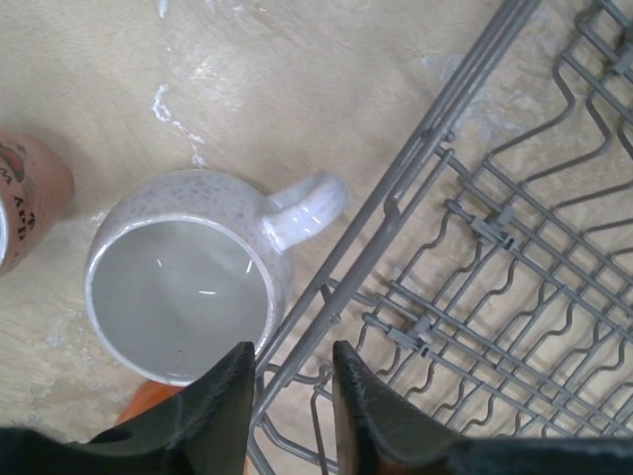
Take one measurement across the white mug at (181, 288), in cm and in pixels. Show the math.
Real size ≈ 9.7 cm
Endpoints: (135, 371), (242, 182)
Size in pixels = √((242 − 135)² + (371 − 182)²) = 217 px
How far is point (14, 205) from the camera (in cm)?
16.3
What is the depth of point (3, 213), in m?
0.16
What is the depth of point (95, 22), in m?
0.22
